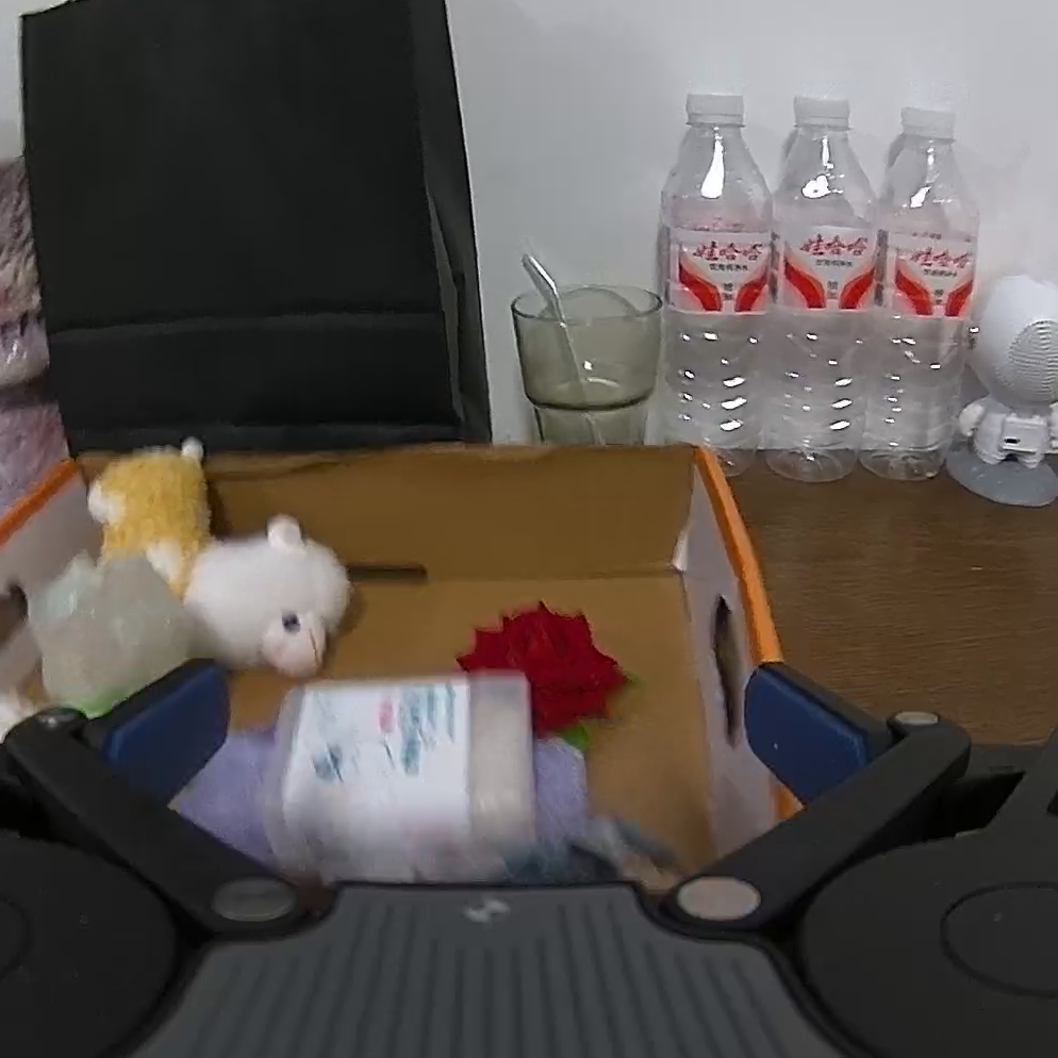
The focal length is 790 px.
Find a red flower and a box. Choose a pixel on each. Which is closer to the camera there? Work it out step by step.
Red flower: pixel (572, 676), depth ≈ 28.7 cm
Box: pixel (447, 541), depth ≈ 38.7 cm
Depths: 28.7 < 38.7
Answer: red flower
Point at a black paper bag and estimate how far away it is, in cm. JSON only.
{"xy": [252, 219], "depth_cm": 38.5}
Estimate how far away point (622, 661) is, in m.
0.331
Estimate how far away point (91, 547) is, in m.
0.399
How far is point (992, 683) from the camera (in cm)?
28.8
